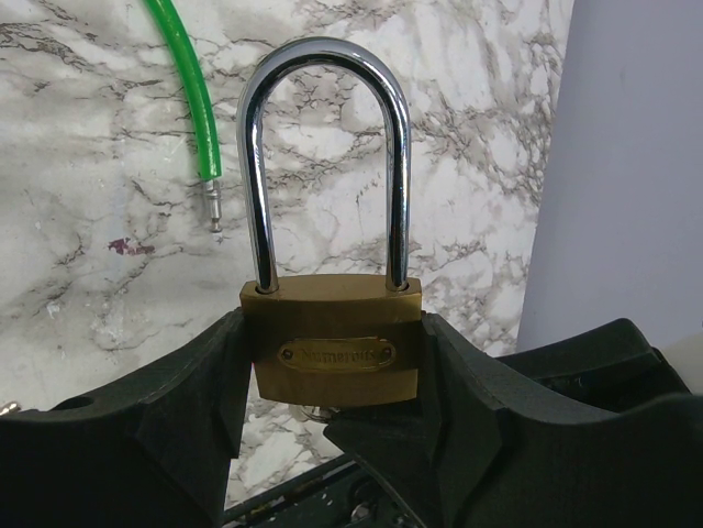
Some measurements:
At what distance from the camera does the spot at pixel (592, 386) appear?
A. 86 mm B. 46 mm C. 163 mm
C
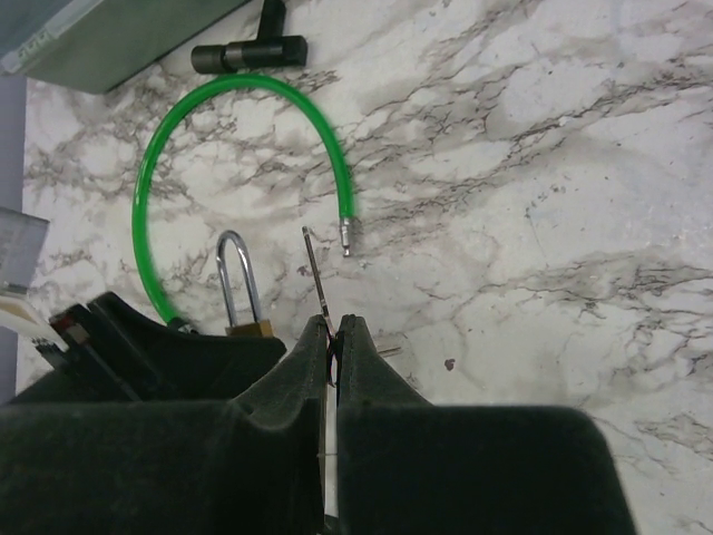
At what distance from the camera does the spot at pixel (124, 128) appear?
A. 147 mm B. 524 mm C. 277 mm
B
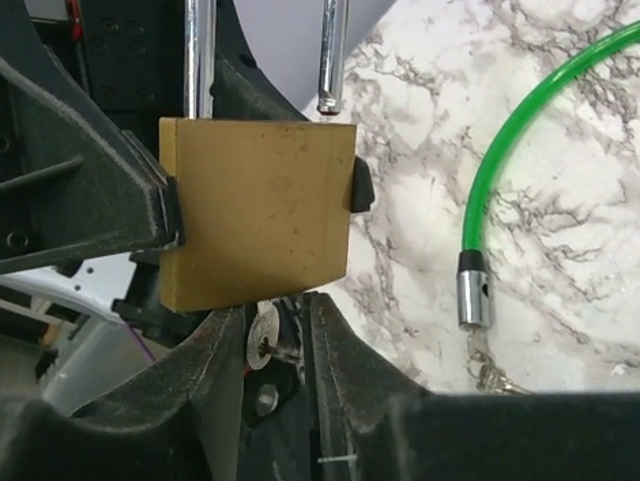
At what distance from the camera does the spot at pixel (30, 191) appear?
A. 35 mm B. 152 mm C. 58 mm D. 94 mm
B
